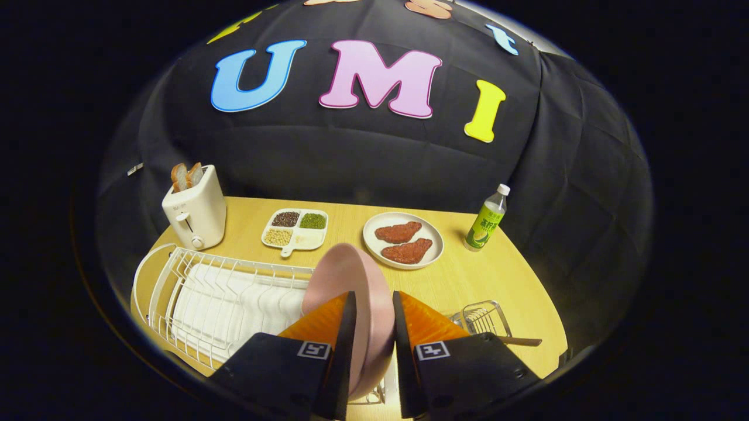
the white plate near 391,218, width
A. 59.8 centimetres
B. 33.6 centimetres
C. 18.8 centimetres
C
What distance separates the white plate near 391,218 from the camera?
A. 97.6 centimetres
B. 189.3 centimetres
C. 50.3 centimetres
C
